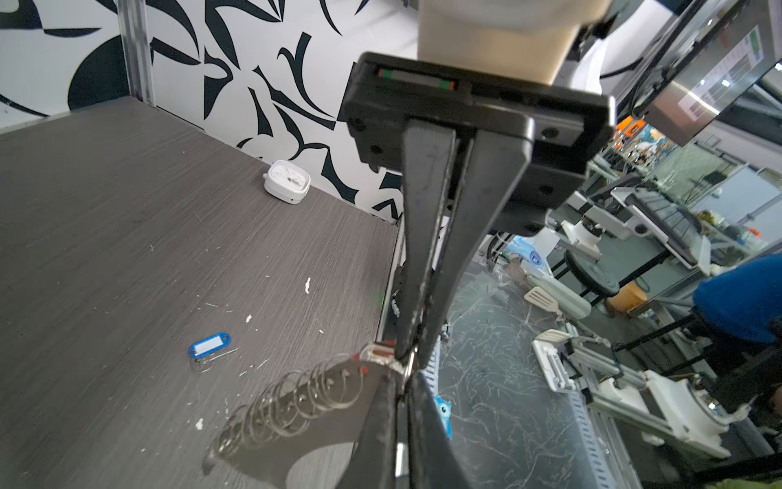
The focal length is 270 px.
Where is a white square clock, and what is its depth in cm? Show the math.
Pixel: (287, 181)
Edges: (277, 198), (295, 165)
Apparent size = √((295 - 277)² + (198 - 165)²) = 38 px
True size ≈ 9.1 cm
Distance = focal length · true size / apparent size = 270 · 9.1 / 38 = 64.7 cm
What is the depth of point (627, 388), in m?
0.719
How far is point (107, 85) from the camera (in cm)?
62.0
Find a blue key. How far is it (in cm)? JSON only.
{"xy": [210, 344], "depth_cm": 38.2}
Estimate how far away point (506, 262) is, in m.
0.871
